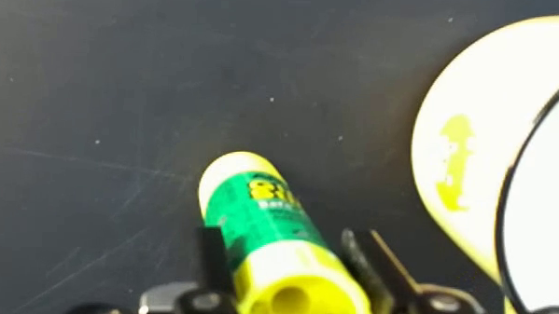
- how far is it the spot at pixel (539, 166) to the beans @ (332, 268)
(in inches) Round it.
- No beans in view.
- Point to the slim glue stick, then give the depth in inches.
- (262, 219), 7 in
